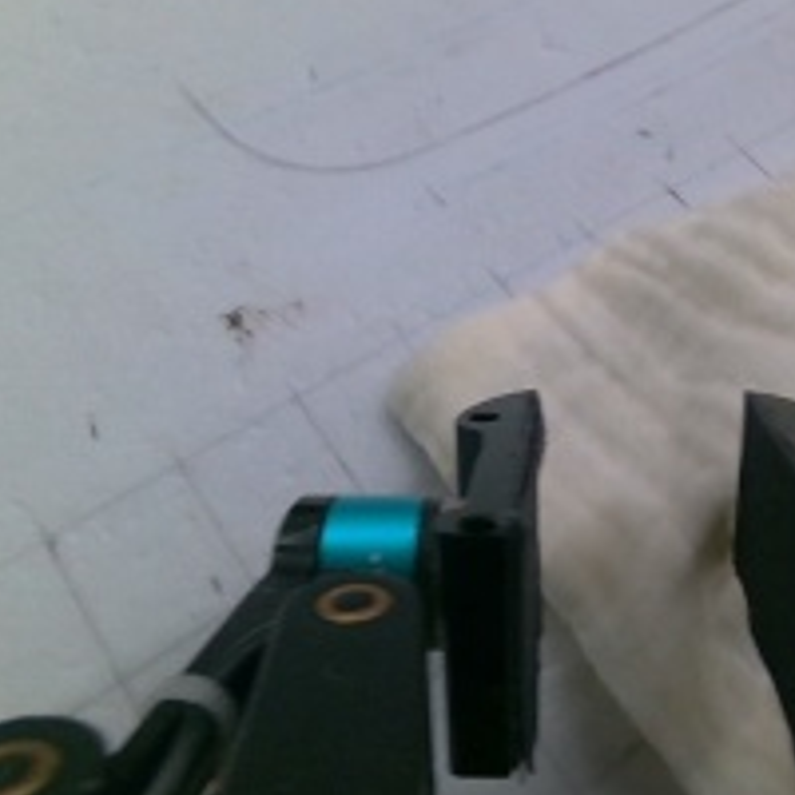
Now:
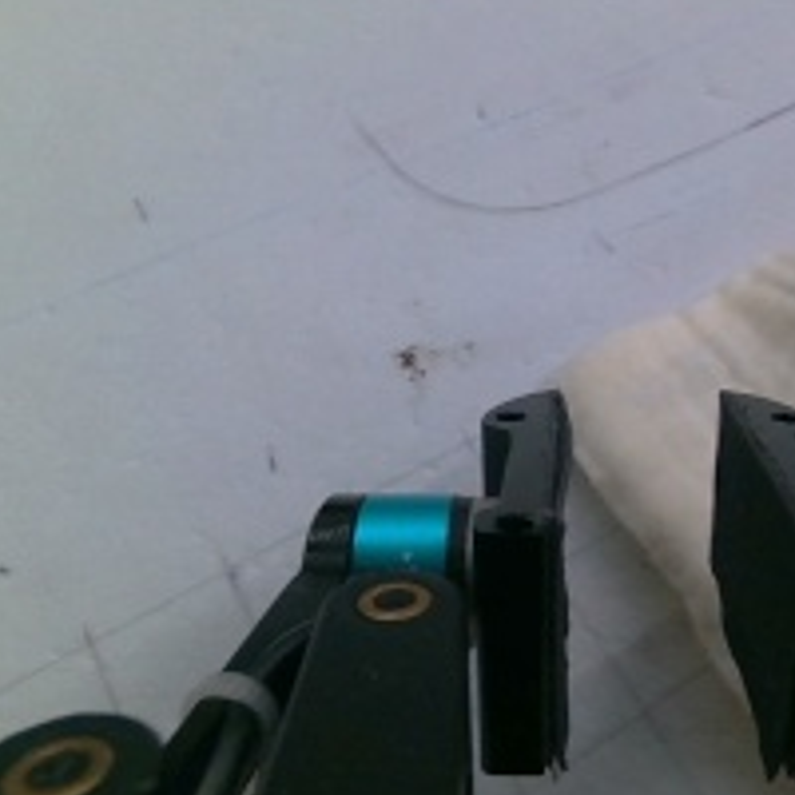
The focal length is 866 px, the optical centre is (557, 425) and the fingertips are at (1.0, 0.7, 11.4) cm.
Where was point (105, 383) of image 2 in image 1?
out of view
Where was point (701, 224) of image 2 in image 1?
[535, 175]
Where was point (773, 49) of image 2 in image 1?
[609, 1]
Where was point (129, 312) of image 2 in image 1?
out of view
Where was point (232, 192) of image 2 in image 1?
[52, 163]
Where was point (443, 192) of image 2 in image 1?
[272, 154]
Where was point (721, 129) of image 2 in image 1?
[556, 80]
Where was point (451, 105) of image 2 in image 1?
[281, 67]
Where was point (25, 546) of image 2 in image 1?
out of view
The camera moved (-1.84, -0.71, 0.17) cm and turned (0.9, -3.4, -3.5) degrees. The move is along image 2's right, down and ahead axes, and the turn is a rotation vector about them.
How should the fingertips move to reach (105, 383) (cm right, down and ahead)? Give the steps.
Same point in image 1: out of view, so can't triangulate
Estimated depth ≈ 13.5 cm
Right of the camera = (x - centre x) · depth / focal length = (105 - 557) · 13.5 / 866 = -7.0 cm
Down from the camera = (y - centre y) · depth / focal length = (383 - 425) · 13.5 / 866 = -0.7 cm
Offset = (right, down, depth) - fingertips = (-7.0, -0.7, 13.5) - (1.0, 0.7, 11.4) = (-8.0, -1.4, 2.1) cm
Would closing now pinch that exact spot? no
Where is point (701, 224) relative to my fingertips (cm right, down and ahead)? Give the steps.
Same point in image 1: (535, 175)
Lens distortion: small
With the camera's turn undone = (535, 175) rotated by (-0.9, 3.4, 3.5) degrees = (601, 190)
Disparity in x = 601 - 701 = -100 px
Pixels from centre = 601 - 557 = 44 px
Depth = (focal length · move right - pixels from centre · move ahead) / disparity = (866 · (-1.84) - 44 · 0.17) / (-100) = (-1593.44 - 7.48) / (-100) = -1600.92 / (-100) = 16.0 cm
Right of the camera = (x - centre x) · depth / focal length = (701 - 557) · 16.0 / 866 = 2.7 cm
Down from the camera = (y - centre y) · depth / focal length = (224 - 425) · 16.0 / 866 = -3.7 cm
Offset = (right, down, depth) - fingertips = (2.7, -3.7, 16.0) - (1.0, 0.7, 11.4) = (1.7, -4.4, 4.6) cm
Would closing now pinch that exact spot? no
